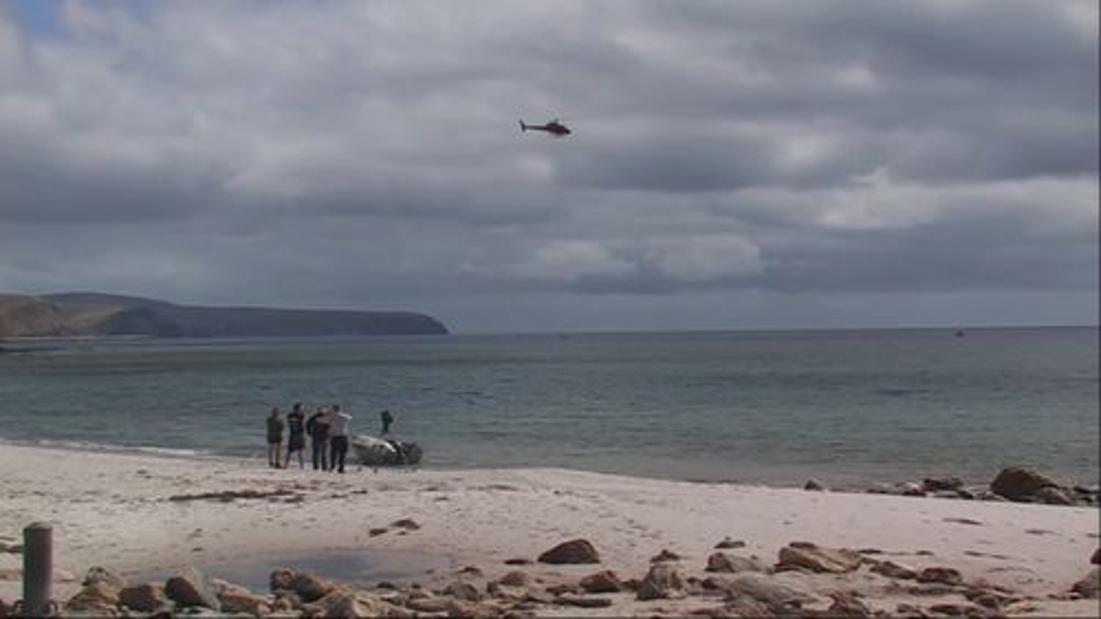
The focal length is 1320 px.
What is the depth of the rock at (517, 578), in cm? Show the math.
Edge pixels: (499, 579), (532, 579)
True span ≈ 36.1 cm
Span in the image = 532 - 499 = 33 px
Distance from the camera = focal length · true span / span in the image = 1320 · 36.1 / 33 = 1444.0 cm
